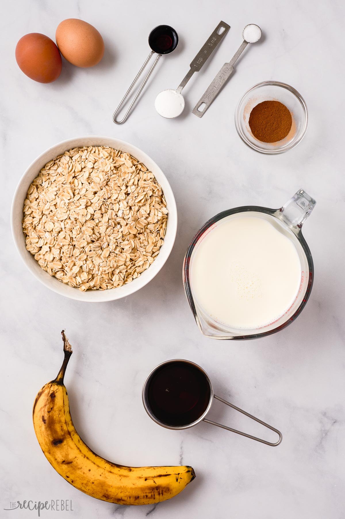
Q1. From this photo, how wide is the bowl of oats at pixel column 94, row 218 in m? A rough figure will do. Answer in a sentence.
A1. The span of the bowl of oats at pixel column 94, row 218 from edge to edge is 0.18 m.

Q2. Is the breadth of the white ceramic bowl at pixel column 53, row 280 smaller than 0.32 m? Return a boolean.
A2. true

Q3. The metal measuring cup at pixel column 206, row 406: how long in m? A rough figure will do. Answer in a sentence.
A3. Along its longest axis, the metal measuring cup at pixel column 206, row 406 measures 0.17 m.

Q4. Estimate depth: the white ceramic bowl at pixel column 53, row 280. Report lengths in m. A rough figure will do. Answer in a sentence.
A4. The camera sees the white ceramic bowl at pixel column 53, row 280 at a depth of 0.50 m.

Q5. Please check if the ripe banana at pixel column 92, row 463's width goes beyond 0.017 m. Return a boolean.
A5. true

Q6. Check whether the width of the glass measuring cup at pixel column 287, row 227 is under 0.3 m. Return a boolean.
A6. true

